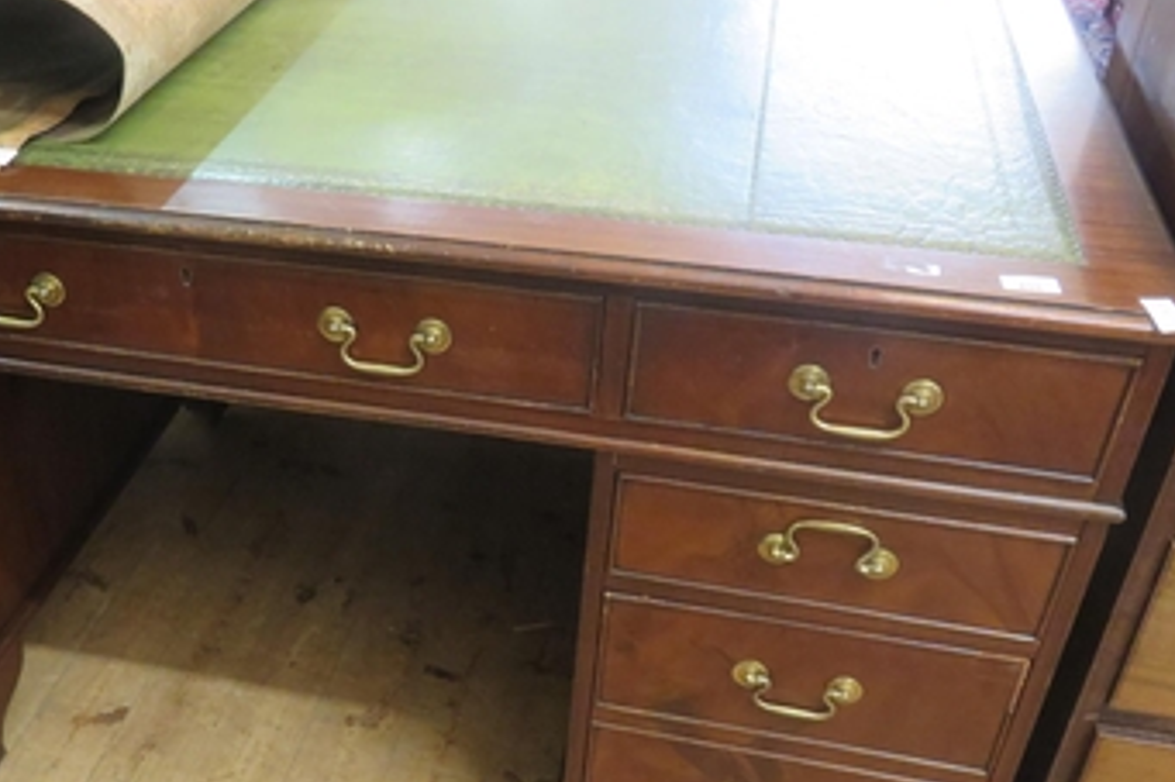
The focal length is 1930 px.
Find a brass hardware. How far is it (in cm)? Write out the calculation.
Pixel: (821, 394)
Edges: (787, 391), (935, 411)
Size in pixels = sqrt((935 - 787)^2 + (411 - 391)^2) = 149 px
Actual size ≈ 12.2 cm
Depth = focal length * actual size / size in pixels = 1930 * 12.2 / 149 = 158.0 cm
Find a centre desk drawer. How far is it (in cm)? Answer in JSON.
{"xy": [229, 315], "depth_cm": 168.6}
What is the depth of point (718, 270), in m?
1.538
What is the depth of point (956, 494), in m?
1.604
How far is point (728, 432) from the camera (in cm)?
163.2
